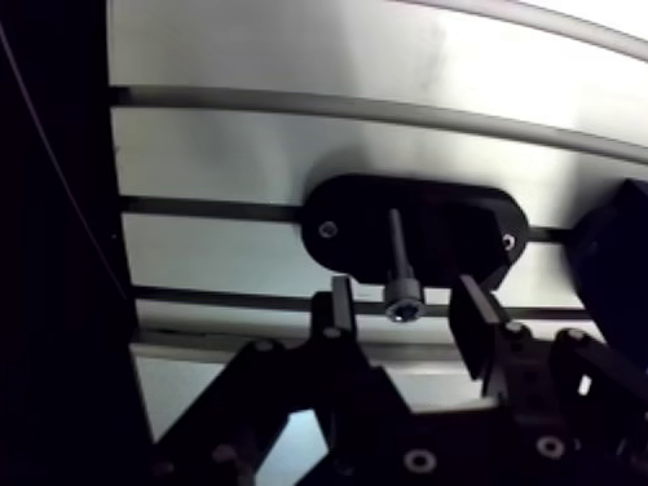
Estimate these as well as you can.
> What's the z-distance of the black oval holder @ (470, 233) from the camera, in mm?
It's about 208 millimeters away.
> I need the depth offset of pixel (546, 190) relative to the slim bolt @ (400, 265), please. I need it in mm.
Around 31 millimeters, I think.
> Please report the distance between the lens and pixel (202, 327). I need it in mm.
It's 249 millimeters away.
> Can you tell if pixel (389, 287) is more than 400 millimeters away from the camera?
no
